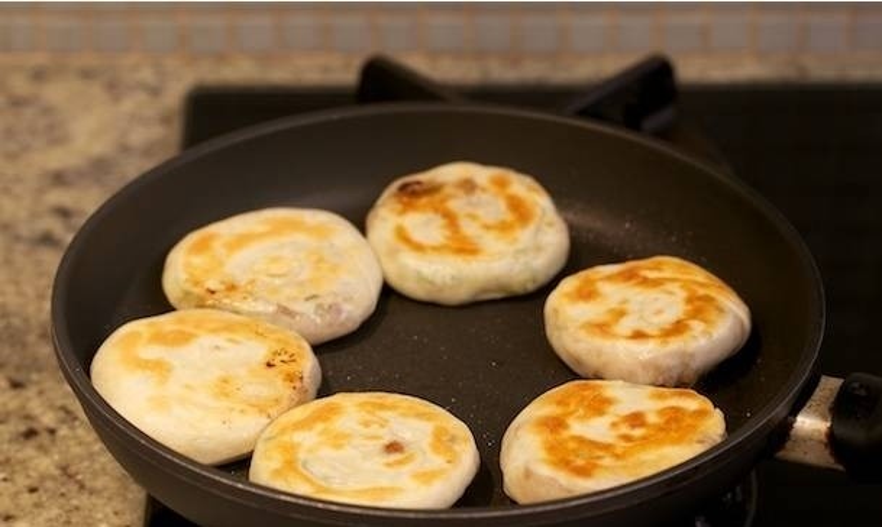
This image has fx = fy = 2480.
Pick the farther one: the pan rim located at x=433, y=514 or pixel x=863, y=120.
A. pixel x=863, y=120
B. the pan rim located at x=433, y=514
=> A
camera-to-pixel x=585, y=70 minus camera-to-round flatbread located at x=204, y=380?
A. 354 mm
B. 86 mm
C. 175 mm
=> A
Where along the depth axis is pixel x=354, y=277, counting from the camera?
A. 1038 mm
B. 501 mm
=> A
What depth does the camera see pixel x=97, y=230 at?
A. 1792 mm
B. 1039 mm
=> B
